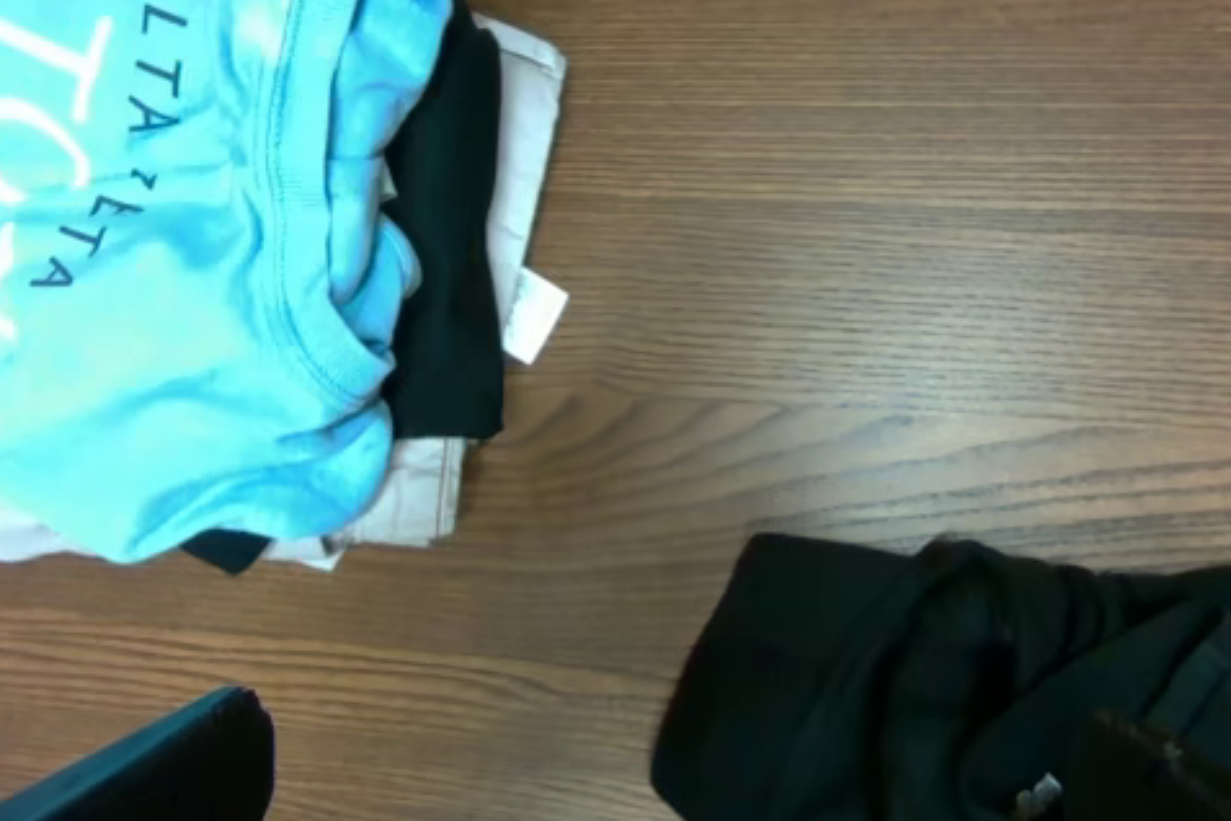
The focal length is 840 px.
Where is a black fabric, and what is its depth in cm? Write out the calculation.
Position in the image: (442, 388)
Edge pixels: (442, 45), (442, 435)
Size in pixels = 435 − 45 = 390 px
Physical size ≈ 14.0 cm
Distance = focal length × physical size / size in pixels = 840 × 14.0 / 390 = 30.2 cm
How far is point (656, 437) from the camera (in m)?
0.375
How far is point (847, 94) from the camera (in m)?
0.369
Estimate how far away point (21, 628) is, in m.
0.401
